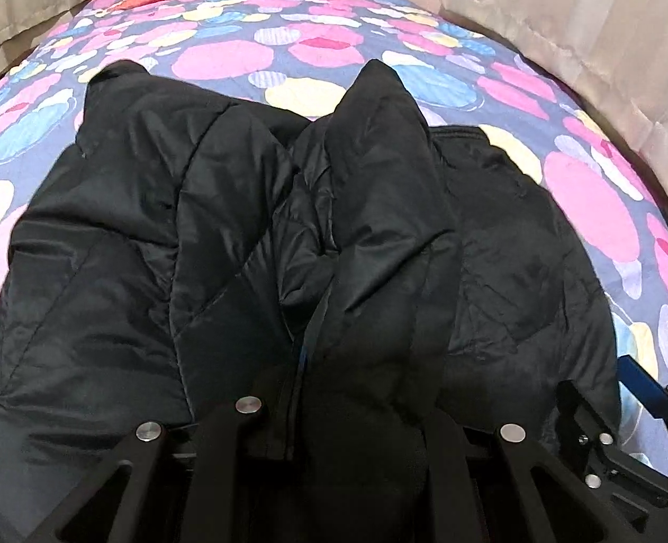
[request] How far away from the viewer does pixel (476, 62) sit? Answer in mm. Just the number.
[reply] 506
[request] I need to know: is pixel (315, 180) over 100 mm from the camera? True or false?
[reply] true
[request] How far is pixel (124, 338) located from pixel (570, 299)? Answer in mm. Just the number.
[reply] 238
[request] dist pixel (137, 439) to pixel (239, 253)? Answer in mm. Just the number.
[reply] 106
[request] Can you tell if pixel (239, 253) is more than 110 mm away from the camera? True or false?
[reply] true
